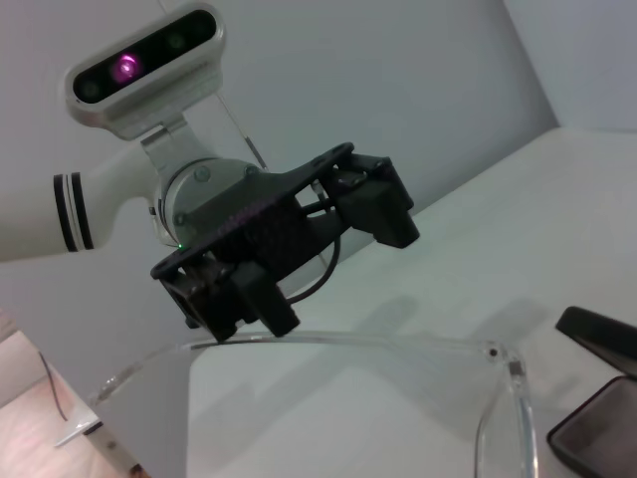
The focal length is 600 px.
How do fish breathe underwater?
Most fish use gills to take oxygen from the water.
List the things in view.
A robot arm, a black gripper, a camera, a clear plastic piece, a white surface and part of a dark gripper finger.
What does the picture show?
A white robot arm with a black two-fingered gripper and a camera reaches over a white surface, near a clear, curved plastic edge.
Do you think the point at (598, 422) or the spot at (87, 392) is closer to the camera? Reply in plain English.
Looking at the point at (598, 422) and the spot at (87, 392), the camera sits closer to the point at (598, 422).
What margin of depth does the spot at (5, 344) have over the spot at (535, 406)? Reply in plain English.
Seen from the camera, the spot at (5, 344) lies further off than the spot at (535, 406) by about 98.3 centimeters.
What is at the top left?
A silver camera module
